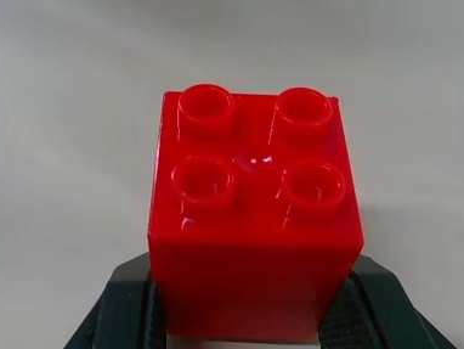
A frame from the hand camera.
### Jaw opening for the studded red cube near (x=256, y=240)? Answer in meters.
0.032 m

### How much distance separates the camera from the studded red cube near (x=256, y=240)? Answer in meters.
0.070 m

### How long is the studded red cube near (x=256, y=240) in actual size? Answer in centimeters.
4.6 cm

